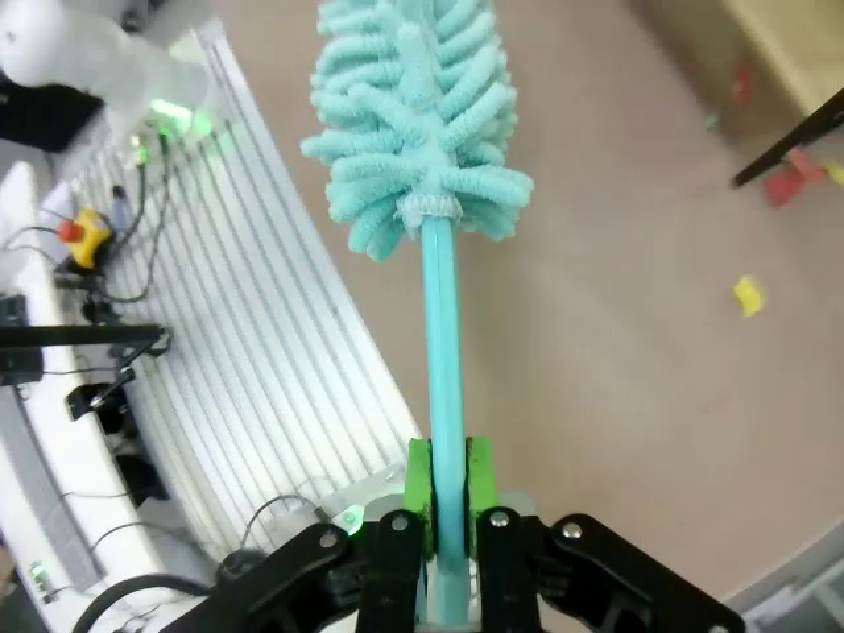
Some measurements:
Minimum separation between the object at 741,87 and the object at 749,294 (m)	0.180
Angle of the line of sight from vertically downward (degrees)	14
